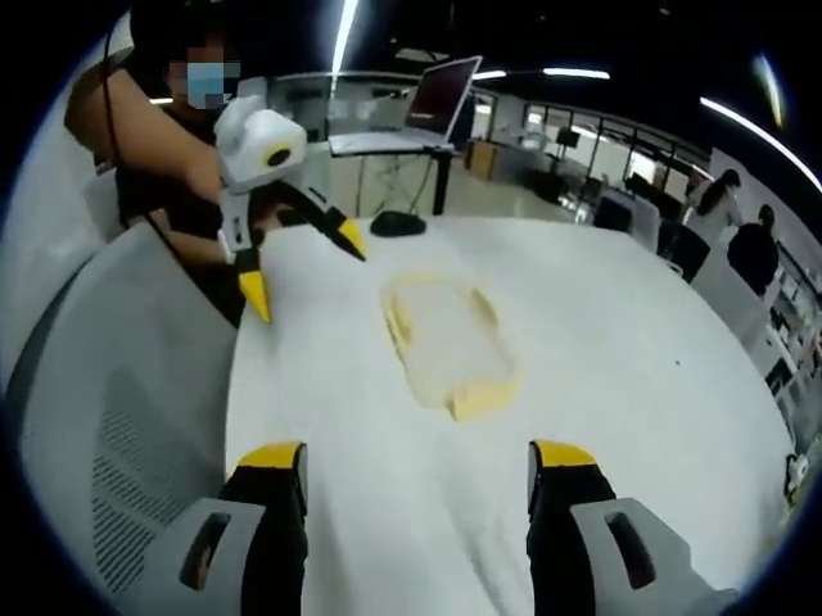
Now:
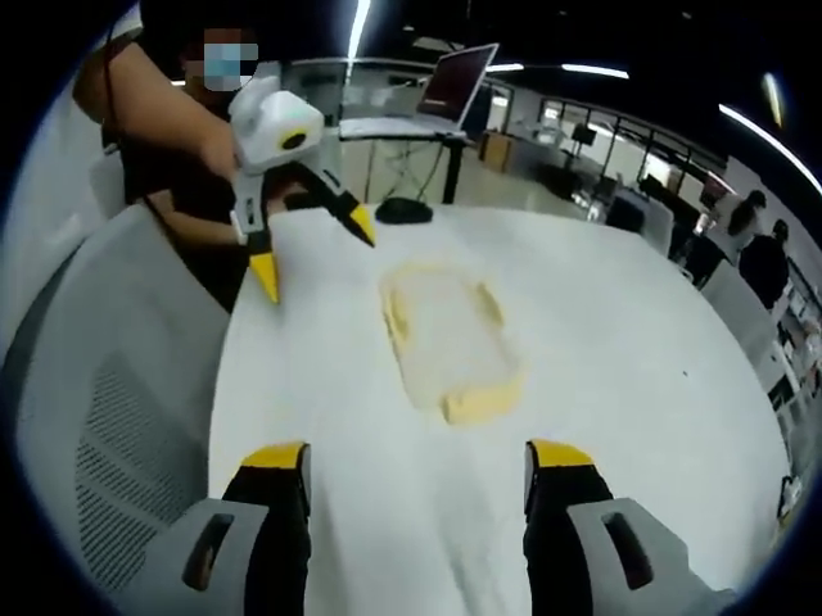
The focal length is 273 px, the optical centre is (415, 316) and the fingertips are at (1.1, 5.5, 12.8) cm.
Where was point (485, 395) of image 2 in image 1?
[486, 393]
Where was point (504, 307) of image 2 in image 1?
[498, 310]
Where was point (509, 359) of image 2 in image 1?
[506, 360]
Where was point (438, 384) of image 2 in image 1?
[442, 384]
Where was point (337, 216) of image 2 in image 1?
[325, 232]
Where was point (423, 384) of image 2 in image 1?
[427, 385]
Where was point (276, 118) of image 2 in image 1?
[260, 136]
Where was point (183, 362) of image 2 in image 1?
[193, 376]
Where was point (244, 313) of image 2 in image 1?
[249, 328]
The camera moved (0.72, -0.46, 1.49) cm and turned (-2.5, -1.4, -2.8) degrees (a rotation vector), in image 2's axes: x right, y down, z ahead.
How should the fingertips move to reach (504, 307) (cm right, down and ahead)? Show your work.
In image 1: (498, 310)
Lens distortion: small
Without the rotation = (498, 310) rotated by (2.5, 1.4, 2.8) degrees = (506, 302)
Disparity in y = 302 − 307 = -5 px, too small to triangulate
Depth ≈ 31.2 cm
Right of the camera ≈ 10.6 cm
Down from the camera ≈ -1.0 cm
From the fingertips = (right, down, depth) − fingertips = (10.6, -1.0, 31.2) − (1.1, 5.5, 12.8) = (9.5, -6.5, 18.4) cm
Between the fingers? no
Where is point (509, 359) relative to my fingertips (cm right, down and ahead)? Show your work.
In image 1: (506, 360)
Lens distortion: small
Without the rotation = (506, 360) rotated by (2.5, 1.4, 2.8) degrees = (511, 353)
Disparity in y = 353 − 359 = -6 px, too small to triangulate
Depth ≈ 25.4 cm
Right of the camera ≈ 9.2 cm
Down from the camera ≈ 4.3 cm
From the fingertips = (right, down, depth) − fingertips = (9.2, 4.3, 25.4) − (1.1, 5.5, 12.8) = (8.1, -1.2, 12.6) cm
Between the fingers? no
